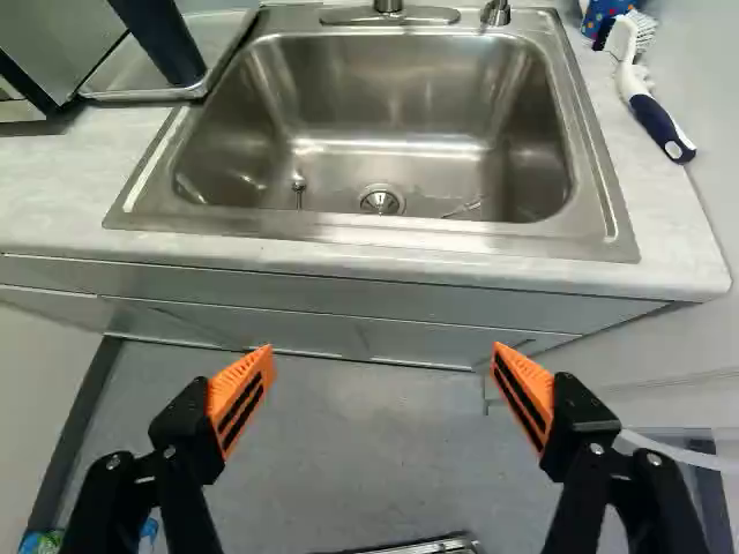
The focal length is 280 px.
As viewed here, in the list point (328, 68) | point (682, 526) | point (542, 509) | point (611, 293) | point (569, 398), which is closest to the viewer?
point (682, 526)

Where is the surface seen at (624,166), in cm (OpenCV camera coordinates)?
(30.3, -15.2, 33.8)

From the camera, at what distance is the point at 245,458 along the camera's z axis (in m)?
0.989

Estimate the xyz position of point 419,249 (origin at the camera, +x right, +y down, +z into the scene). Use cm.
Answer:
(4.4, -4.3, 30.8)

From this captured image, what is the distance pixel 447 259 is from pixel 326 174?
0.455m

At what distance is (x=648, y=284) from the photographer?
11.23 inches

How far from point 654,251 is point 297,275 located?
39.7 cm

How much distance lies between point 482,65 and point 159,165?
57.2 centimetres

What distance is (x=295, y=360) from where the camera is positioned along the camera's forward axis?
3.673 ft

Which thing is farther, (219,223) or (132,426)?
(132,426)

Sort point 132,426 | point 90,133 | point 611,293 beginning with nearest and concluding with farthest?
point 611,293
point 90,133
point 132,426

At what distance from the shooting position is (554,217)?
31.5 cm

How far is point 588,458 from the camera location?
10.1cm

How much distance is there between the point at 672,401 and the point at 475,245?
0.322m

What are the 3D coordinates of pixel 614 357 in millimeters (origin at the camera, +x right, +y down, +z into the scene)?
(369, 108, 431)

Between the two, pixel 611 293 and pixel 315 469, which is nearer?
pixel 611 293

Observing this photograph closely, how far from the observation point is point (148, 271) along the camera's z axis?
37.2 centimetres

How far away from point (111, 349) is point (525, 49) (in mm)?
1683

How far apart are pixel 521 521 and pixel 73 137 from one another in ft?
4.822

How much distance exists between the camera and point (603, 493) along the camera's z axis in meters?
0.090

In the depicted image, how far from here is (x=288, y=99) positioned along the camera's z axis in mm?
606

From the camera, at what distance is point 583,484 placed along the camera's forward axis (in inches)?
3.64

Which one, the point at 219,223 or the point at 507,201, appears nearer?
the point at 219,223
